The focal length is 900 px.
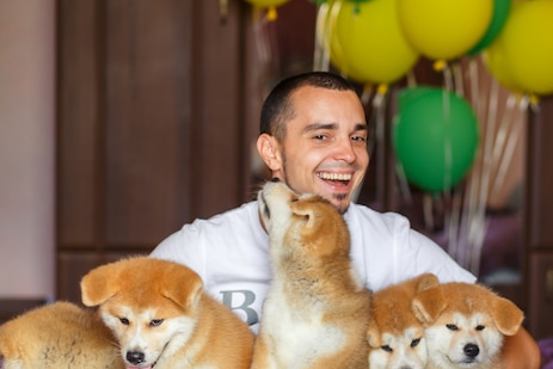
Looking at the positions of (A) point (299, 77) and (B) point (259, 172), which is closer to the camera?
(A) point (299, 77)

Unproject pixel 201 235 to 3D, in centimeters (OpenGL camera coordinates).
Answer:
(-20, -14, -238)

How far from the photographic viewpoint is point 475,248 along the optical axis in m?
4.28

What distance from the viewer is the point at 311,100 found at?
230 cm

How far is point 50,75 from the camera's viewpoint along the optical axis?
14.1 feet

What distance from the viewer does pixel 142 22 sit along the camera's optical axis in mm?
4040

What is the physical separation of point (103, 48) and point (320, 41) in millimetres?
960

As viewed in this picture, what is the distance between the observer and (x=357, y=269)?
2071mm

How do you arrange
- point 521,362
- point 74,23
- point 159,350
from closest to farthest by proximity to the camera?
point 159,350
point 521,362
point 74,23

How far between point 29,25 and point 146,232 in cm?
114

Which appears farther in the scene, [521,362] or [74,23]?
[74,23]

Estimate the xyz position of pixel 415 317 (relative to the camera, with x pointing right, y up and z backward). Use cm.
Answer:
(30, -29, -194)

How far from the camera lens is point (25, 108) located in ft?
14.0

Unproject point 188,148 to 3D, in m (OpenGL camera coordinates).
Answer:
(-0.39, 0.16, -4.05)

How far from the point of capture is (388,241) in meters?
2.39

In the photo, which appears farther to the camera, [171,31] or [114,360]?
[171,31]

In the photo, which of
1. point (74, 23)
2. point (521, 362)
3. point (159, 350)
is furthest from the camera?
point (74, 23)

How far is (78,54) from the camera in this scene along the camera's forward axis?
3.97 metres

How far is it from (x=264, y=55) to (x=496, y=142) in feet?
3.88

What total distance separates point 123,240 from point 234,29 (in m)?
1.07

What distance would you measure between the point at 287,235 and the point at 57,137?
2.24 m

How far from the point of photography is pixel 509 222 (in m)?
4.36

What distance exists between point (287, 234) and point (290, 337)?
0.22 metres
